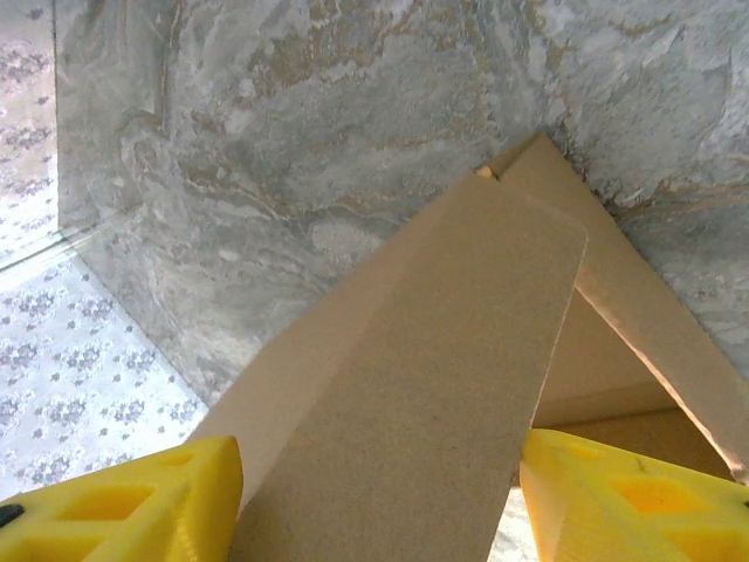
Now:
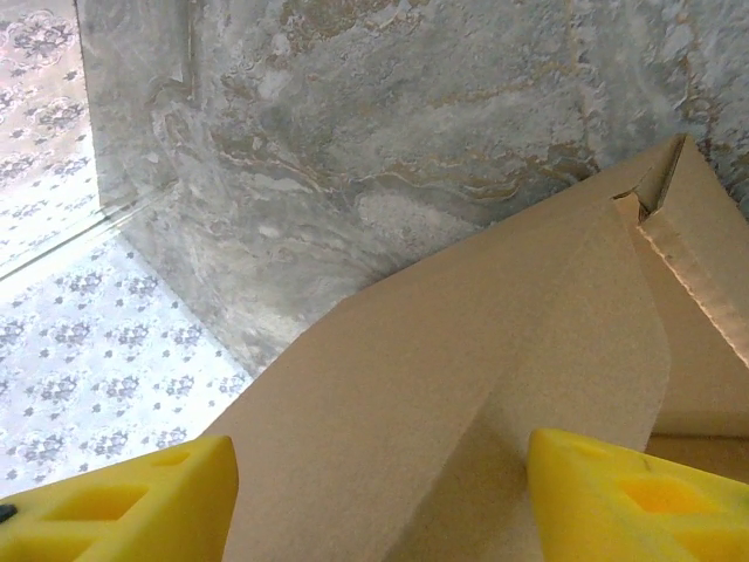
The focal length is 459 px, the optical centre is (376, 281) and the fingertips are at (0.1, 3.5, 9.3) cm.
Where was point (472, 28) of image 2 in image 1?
[406, 88]
